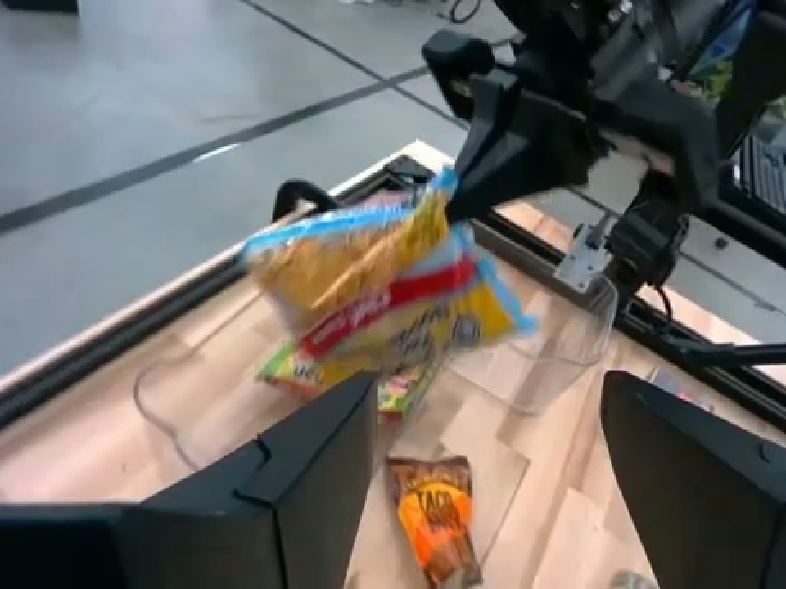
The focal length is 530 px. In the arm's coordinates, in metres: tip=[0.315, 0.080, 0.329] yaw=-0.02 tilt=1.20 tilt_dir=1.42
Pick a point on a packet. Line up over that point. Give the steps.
Packet: pixel (429, 483)
Where the gripper would land: below the image
Error right in the image ≈ 0.090 m
Error up in the image ≈ 0.168 m
Image right, in the arm's axes = (cos(yaw), sin(yaw)) = (cos(-0.02), sin(-0.02)) = (1.000, -0.020)
Image up, in the arm's axes = (-sin(yaw), cos(yaw)) = (0.020, 1.000)
Move = error right * image right + error up * image up = 0.090 * (1.000, -0.020) + 0.168 * (0.020, 1.000) = (0.093, 0.166) m
Goal = tip + move = (0.315, 0.080) + (0.093, 0.166) = (0.408, 0.246) m
Distance to move = sqrt(0.093^2 + 0.166^2) = 0.190 m
Lined up already (within 0.02 m)? 0.190 >= 0.02, so no
